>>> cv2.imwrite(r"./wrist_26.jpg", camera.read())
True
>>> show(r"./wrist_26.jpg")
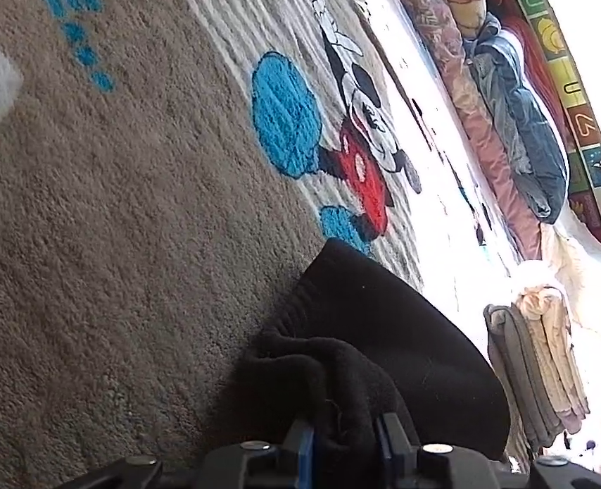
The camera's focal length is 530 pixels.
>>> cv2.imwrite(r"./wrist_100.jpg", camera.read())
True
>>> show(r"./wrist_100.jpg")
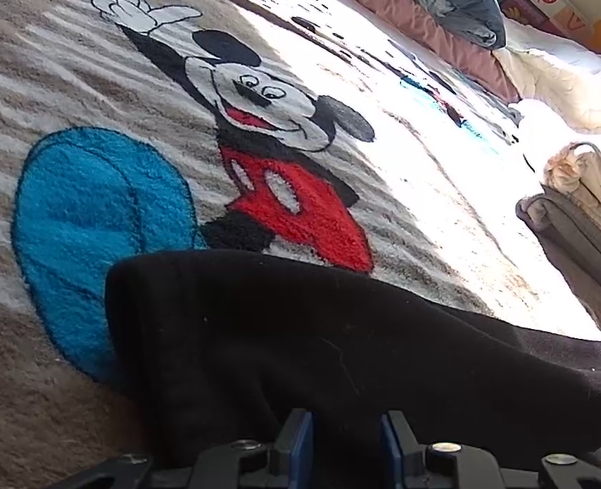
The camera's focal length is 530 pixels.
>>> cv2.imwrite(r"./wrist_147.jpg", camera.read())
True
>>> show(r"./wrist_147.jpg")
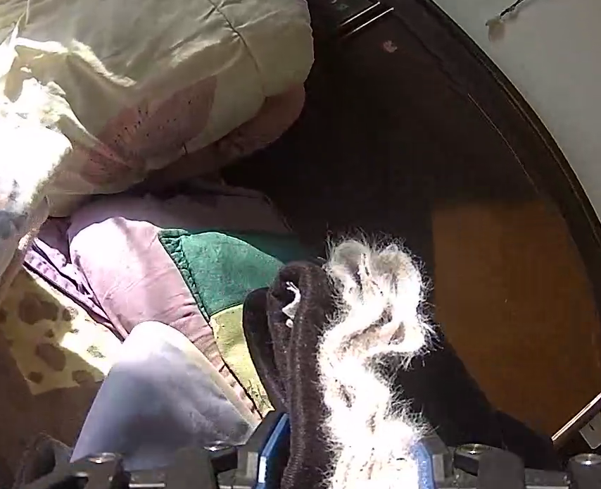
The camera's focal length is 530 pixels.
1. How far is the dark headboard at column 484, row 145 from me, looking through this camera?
~80 cm
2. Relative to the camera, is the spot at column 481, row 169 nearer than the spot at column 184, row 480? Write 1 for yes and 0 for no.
0
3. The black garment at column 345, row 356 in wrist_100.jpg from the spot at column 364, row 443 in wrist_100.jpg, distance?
~3 cm
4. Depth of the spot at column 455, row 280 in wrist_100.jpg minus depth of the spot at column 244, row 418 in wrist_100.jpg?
~16 cm
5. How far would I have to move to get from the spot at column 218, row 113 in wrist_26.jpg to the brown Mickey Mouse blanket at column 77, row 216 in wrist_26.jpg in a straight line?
~12 cm
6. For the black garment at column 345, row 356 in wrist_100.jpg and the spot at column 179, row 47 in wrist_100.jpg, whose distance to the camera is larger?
the spot at column 179, row 47 in wrist_100.jpg
